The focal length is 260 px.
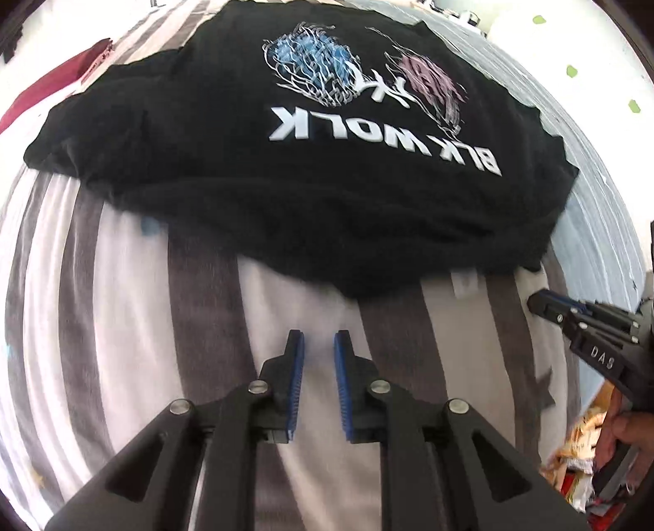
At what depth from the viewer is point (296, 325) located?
12.3 cm

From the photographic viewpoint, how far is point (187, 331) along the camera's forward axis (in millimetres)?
110

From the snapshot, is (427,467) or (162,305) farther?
(162,305)

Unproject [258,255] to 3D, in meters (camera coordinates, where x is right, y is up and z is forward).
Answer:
(-0.036, 0.005, 0.130)

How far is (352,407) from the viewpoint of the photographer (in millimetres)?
73

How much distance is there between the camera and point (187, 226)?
0.408 ft

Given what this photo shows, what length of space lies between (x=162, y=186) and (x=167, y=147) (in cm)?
3.4

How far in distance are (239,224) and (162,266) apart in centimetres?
4.9

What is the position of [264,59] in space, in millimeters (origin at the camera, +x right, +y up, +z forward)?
(-54, 186, 169)

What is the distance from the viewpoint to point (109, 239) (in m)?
0.115

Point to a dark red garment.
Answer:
[52,81]

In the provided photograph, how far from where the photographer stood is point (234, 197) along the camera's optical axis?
0.438 feet

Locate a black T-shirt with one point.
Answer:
[309,184]

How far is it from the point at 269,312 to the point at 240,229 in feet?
0.155

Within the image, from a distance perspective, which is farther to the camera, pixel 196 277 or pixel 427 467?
pixel 196 277

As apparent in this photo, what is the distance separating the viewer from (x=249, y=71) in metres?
0.162

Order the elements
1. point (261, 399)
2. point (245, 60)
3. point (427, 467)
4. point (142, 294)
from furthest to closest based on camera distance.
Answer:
point (245, 60) → point (142, 294) → point (261, 399) → point (427, 467)

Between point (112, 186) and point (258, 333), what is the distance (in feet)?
0.455

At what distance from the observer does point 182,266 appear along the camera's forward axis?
0.397 feet

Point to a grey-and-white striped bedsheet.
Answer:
[117, 309]
